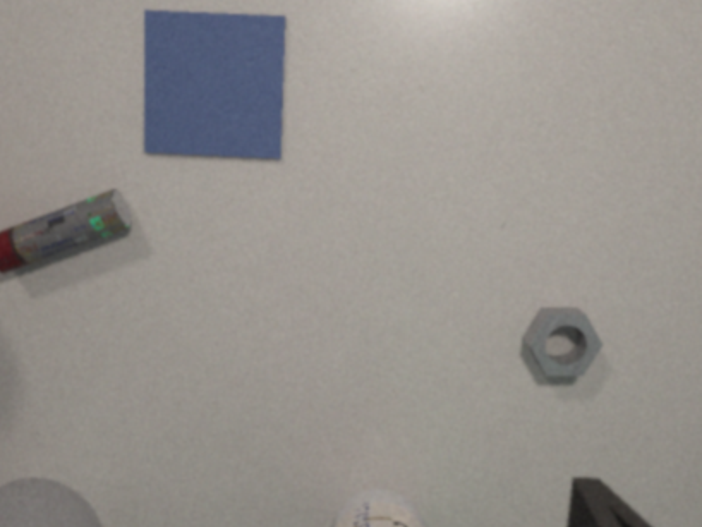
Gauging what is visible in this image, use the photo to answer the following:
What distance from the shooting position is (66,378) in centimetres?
40.2

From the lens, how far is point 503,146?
0.381 m

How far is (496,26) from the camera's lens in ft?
1.218

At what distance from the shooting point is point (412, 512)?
0.400 m

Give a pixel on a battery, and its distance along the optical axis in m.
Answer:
(59,230), 0.368 m

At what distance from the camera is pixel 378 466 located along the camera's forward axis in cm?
40.8

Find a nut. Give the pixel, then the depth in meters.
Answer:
(577,354), 0.387 meters

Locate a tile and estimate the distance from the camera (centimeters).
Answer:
(213, 83), 37.3 centimeters

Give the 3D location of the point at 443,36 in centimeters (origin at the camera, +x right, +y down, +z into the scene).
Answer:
(4.6, -11.2, 37.2)

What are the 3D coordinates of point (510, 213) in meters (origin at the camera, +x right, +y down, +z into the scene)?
(0.082, -0.026, 0.386)

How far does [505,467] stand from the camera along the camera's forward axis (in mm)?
408

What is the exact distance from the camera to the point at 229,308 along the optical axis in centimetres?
39.5

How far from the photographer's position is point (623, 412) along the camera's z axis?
403 mm
